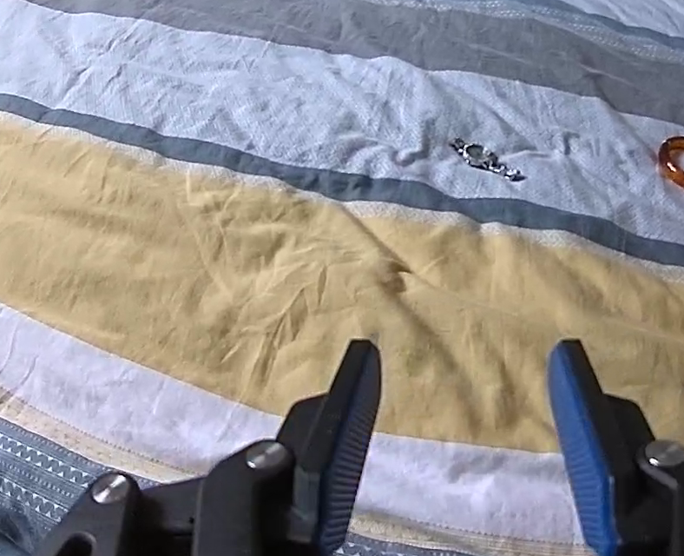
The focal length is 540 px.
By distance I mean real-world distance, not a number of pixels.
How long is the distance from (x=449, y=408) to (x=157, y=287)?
7.72 inches

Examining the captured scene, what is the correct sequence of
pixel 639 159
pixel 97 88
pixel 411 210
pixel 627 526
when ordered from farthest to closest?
pixel 97 88 > pixel 639 159 > pixel 411 210 > pixel 627 526

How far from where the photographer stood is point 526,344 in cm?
30.3

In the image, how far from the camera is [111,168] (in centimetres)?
39.5

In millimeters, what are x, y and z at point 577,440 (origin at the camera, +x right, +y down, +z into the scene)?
(38, 28, 80)

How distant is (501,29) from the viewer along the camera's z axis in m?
0.553

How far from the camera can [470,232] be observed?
364 millimetres

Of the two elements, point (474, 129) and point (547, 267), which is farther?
point (474, 129)

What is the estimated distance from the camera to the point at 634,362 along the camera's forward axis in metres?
0.289

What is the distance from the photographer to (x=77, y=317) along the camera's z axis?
0.317 metres

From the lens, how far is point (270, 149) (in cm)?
41.6

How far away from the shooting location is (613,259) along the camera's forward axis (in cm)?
34.5

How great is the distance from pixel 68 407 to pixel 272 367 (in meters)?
0.129

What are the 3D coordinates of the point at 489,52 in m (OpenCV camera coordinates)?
(0.150, -0.238, 0.512)

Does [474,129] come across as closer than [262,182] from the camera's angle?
No

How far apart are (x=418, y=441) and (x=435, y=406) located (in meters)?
0.023

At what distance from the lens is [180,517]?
0.073m

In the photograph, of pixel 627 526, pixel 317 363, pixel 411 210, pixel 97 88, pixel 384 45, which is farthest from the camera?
pixel 384 45

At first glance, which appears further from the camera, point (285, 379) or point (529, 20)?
point (529, 20)

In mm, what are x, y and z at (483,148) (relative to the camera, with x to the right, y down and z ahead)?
(114, -106, 418)

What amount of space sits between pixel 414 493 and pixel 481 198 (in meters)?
0.226

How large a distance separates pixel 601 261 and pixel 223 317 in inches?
10.16

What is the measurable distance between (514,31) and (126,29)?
458 mm
